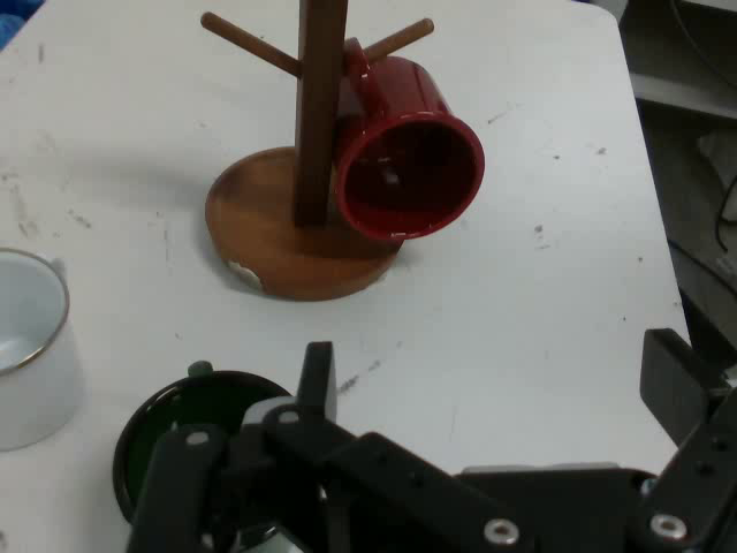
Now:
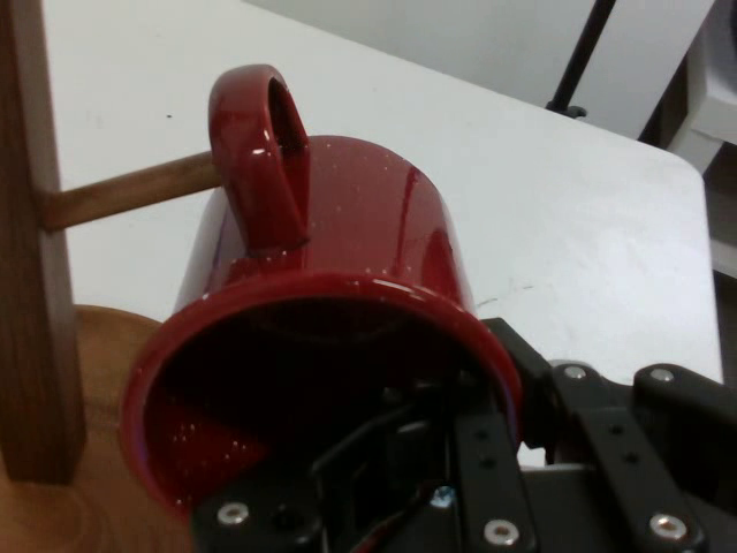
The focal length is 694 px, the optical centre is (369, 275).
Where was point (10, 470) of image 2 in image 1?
[297, 220]
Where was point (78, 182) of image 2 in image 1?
[234, 86]
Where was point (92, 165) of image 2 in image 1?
[235, 75]
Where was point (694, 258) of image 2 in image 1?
[617, 73]
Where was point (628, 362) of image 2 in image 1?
[585, 136]
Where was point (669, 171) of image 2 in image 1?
[593, 19]
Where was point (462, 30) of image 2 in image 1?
out of view
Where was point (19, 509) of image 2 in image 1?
[305, 238]
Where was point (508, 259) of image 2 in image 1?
[503, 91]
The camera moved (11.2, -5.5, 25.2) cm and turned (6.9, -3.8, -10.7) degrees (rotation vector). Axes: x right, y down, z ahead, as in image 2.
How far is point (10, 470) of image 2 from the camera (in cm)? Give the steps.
In image 1: (297, 220)
Lens distortion: small
Corrected for the turn = (297, 220) rotated by (-6.9, 3.8, 10.7) degrees = (347, 295)
Disparity in x = 347 − 10 = 337 px
Pixels from centre = 347 − 369 = -22 px
Depth = (focal length × move right − pixels from centre × move ahead) ÷ disparity = (694 × 11.2 − (-22) × 25.2) ÷ 337 = (7772.8 − (-554.4)) ÷ 337 = 8327.2 ÷ 337 = 24.7 cm
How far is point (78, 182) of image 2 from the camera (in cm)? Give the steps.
In image 1: (234, 86)
Lens distortion: small
Corrected for the turn = (234, 86) rotated by (-6.9, 3.8, 10.7) degrees = (312, 158)
Disparity in x = 312 − 78 = 234 px
Pixels from centre = 312 − 369 = -57 px
Depth = (focal length × move right − pixels from centre × move ahead) ÷ disparity = (694 × 11.2 − (-57) × 25.2) ÷ 234 = (7772.8 − (-1436.4)) ÷ 234 = 9209.2 ÷ 234 = 39.4 cm
